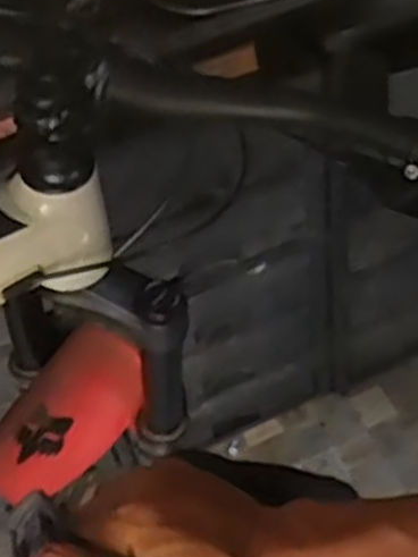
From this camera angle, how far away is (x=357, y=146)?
1.768 feet

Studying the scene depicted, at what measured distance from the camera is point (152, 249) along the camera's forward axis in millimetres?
1203

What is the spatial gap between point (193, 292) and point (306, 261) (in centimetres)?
18.2

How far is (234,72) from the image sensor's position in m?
1.05

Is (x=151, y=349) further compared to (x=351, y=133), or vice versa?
(x=151, y=349)

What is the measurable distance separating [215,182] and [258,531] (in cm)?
72.7

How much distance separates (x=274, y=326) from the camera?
1449 millimetres

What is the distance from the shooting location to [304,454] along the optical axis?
161.4cm

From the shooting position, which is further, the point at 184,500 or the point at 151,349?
the point at 151,349

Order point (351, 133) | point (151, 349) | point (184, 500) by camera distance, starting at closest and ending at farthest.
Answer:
point (184, 500), point (351, 133), point (151, 349)

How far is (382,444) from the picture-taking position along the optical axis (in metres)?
1.61

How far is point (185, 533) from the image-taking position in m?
0.42

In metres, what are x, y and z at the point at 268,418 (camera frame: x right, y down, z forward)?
(0.107, 0.246, 1.621)

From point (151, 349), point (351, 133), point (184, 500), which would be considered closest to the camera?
point (184, 500)

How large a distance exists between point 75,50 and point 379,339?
43.67 inches

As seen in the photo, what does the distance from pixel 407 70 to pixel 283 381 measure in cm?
70.3

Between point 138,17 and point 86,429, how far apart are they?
17.67 inches

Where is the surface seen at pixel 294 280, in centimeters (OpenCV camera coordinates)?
(13.2, 0.3, 138.0)

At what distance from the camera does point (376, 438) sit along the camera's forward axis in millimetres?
1620

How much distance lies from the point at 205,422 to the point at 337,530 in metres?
1.18

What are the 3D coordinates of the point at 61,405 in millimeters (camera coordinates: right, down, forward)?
(-123, 106, 777)

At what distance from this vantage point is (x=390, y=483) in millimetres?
1572
